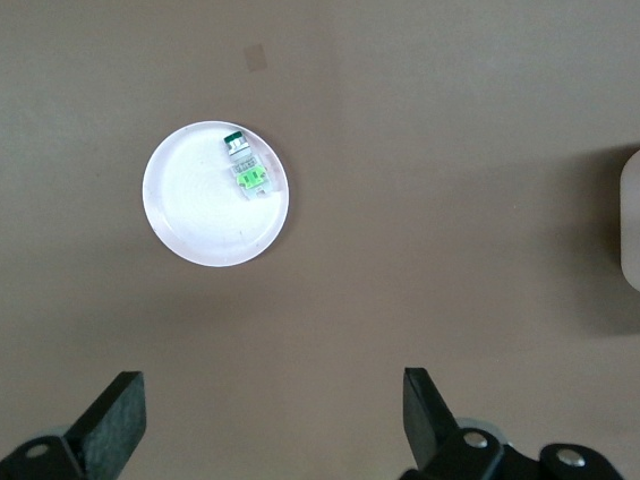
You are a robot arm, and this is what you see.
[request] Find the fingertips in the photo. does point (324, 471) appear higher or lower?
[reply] lower
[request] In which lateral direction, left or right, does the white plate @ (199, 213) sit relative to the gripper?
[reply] left
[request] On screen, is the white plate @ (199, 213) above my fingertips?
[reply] yes
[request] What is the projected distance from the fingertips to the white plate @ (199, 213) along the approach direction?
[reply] 40.9 cm
